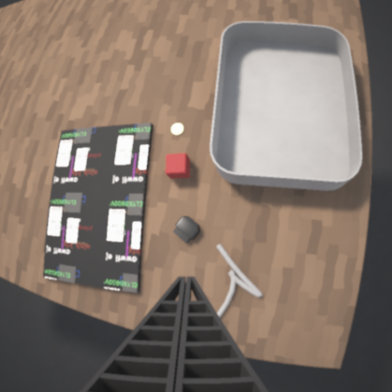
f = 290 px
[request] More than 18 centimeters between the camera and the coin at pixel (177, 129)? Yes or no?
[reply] yes
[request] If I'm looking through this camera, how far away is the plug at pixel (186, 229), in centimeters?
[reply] roughly 38.5 centimeters
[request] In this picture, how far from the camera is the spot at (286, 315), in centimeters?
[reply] roughly 34.8 centimeters
